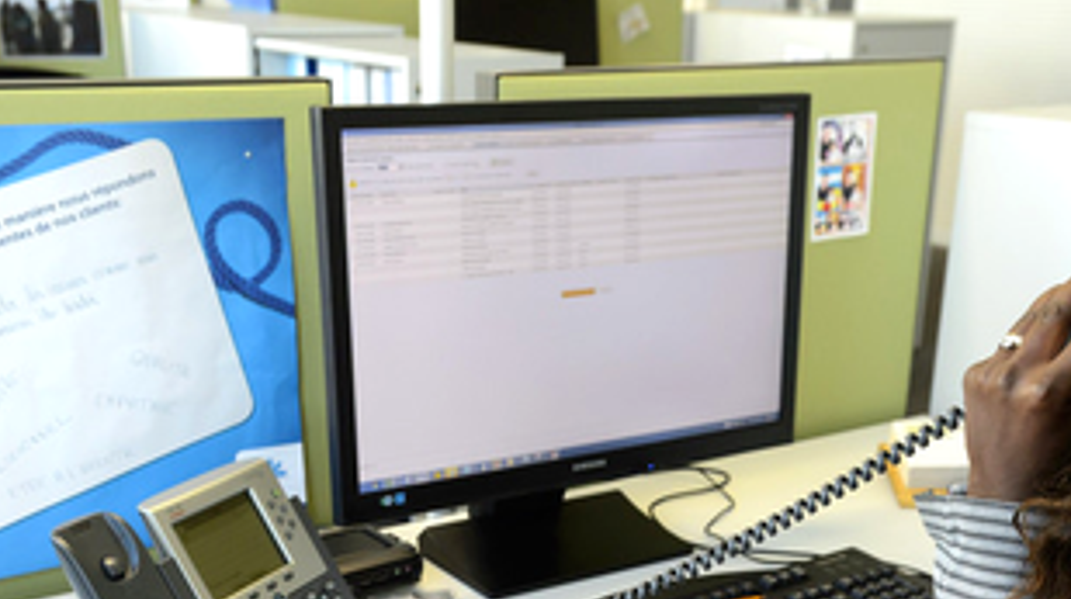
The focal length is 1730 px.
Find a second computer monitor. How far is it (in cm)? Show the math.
Pixel: (556, 313)
Edges: (337, 496), (805, 105)
Apparent size = √((805 − 337)² + (496 − 105)²) = 610 px
True size ≈ 54.8 cm
Depth = focal length × true size ÷ apparent size = 1730 × 54.8 ÷ 610 = 155.4 cm
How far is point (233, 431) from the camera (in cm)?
158.4
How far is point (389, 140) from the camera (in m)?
1.415
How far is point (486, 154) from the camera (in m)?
1.460
